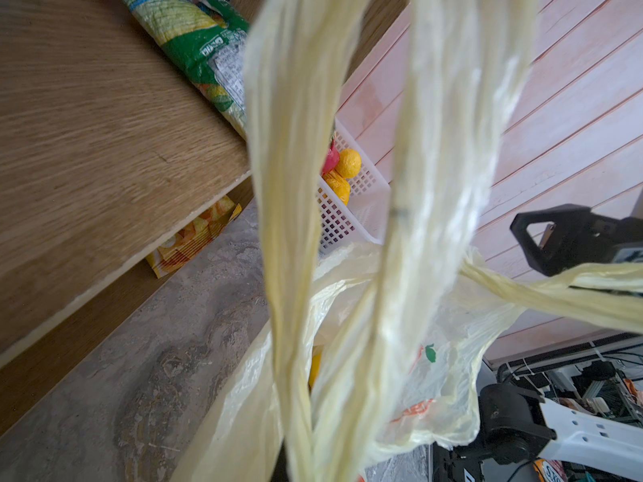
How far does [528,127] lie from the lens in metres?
0.515

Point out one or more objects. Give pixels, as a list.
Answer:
- held handle (294, 217)
- free handle (600, 300)

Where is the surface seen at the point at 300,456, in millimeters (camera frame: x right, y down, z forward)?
(-5, 48, 62)

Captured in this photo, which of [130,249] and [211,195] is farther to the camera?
[211,195]

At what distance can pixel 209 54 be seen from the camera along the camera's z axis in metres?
0.163

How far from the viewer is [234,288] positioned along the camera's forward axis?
0.328 m

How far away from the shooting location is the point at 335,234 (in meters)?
0.440

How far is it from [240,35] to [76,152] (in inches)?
5.02

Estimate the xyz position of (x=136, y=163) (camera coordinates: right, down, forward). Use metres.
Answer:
(-0.088, -0.034, 0.125)

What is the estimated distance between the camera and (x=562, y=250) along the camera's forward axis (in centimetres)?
26.1

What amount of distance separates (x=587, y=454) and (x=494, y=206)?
40.2cm

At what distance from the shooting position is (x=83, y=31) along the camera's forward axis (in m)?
0.140

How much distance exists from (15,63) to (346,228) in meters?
0.358

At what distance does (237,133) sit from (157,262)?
141mm

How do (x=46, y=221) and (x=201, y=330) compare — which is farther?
(x=201, y=330)

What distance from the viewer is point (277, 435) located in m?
0.171

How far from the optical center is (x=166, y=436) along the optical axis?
0.214 m

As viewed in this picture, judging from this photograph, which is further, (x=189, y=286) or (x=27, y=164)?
(x=189, y=286)
